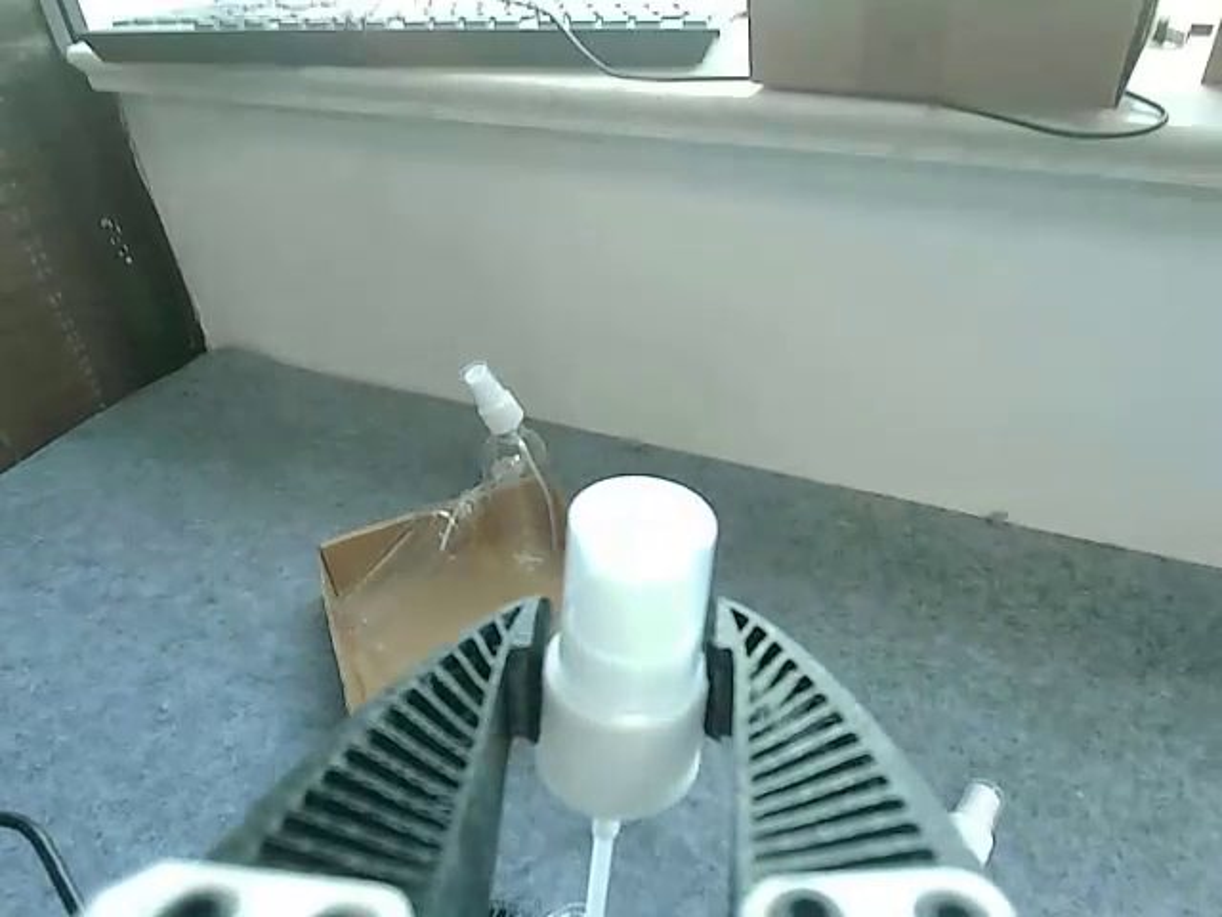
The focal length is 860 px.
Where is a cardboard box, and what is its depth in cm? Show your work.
Pixel: (1007, 56)
Endpoints: (751, 55), (1138, 55)
Apparent size = 1138 − 751 = 387 px
True size ≈ 17.7 cm
Depth = focal length × true size ÷ apparent size = 860 × 17.7 ÷ 387 = 39.3 cm
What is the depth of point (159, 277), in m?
0.79
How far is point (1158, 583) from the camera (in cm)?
51.8
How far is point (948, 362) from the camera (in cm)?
52.8
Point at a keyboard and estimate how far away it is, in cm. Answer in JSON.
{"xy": [298, 33], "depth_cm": 54.5}
